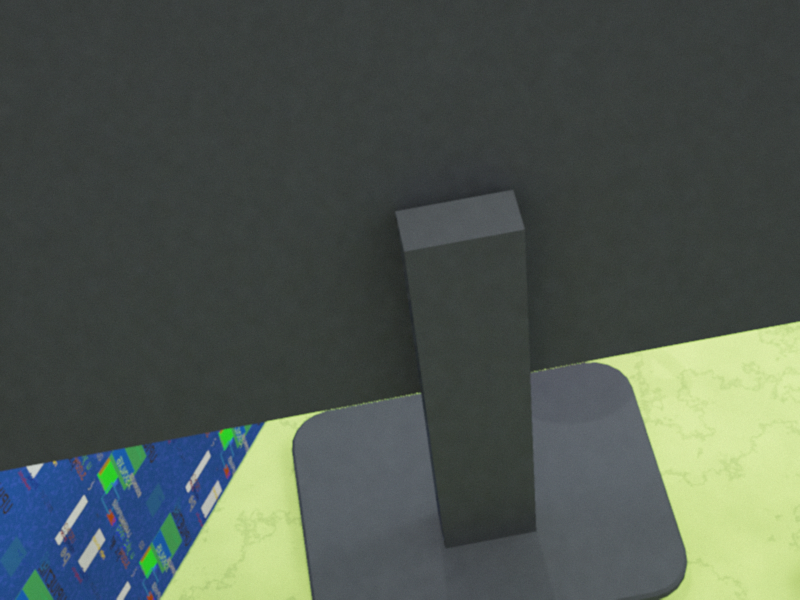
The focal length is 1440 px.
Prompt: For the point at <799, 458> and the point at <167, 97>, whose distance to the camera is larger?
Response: point at <799, 458>

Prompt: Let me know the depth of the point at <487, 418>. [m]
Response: 0.756

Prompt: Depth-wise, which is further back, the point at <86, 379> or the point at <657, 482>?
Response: point at <657, 482>

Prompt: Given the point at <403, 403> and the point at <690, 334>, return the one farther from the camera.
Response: point at <403, 403>

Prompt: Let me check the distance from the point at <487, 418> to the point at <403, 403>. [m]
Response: 0.172

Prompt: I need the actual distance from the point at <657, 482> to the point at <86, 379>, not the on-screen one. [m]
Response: 0.352

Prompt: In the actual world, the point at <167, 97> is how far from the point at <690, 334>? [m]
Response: 0.328

